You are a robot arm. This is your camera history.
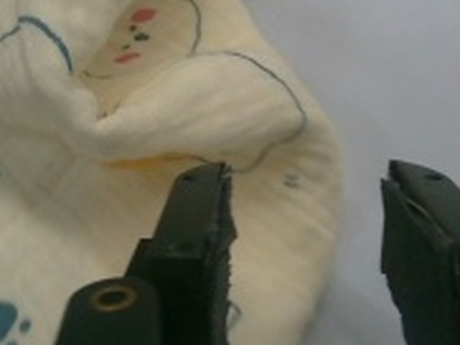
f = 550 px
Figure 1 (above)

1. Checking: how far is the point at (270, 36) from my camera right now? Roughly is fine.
~7 inches
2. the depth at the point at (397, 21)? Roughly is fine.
~7 inches
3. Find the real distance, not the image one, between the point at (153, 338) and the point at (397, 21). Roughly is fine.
~6 inches
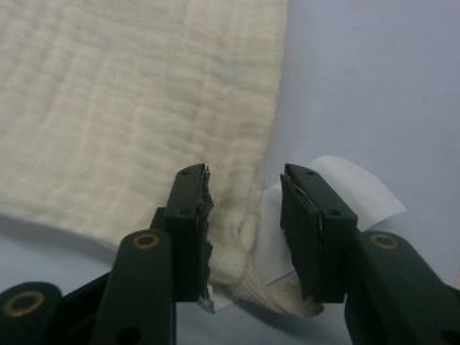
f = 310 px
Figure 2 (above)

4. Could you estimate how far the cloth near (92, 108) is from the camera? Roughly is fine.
~5 inches
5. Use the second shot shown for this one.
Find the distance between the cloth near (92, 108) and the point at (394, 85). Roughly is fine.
~5 inches
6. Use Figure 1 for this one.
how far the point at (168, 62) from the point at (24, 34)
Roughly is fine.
~2 inches
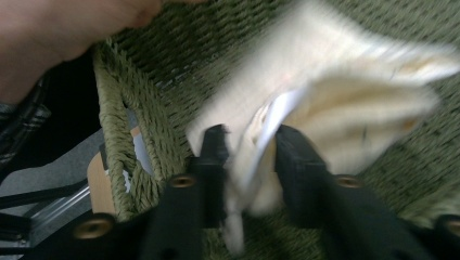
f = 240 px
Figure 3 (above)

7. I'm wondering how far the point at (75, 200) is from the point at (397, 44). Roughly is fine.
~53 inches
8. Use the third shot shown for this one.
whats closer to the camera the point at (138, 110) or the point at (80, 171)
the point at (138, 110)
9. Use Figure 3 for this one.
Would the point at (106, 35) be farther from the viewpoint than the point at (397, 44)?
no
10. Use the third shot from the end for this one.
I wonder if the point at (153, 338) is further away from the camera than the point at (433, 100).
no
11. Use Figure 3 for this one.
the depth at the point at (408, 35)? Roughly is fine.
~9 inches
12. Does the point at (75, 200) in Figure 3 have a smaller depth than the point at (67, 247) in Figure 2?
no
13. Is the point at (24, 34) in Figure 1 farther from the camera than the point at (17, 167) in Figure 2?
yes
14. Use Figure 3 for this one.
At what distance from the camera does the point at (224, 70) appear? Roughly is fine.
~11 inches
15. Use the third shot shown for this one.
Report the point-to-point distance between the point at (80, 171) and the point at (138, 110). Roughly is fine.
~51 inches
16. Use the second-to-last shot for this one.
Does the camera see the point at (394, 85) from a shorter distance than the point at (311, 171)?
no
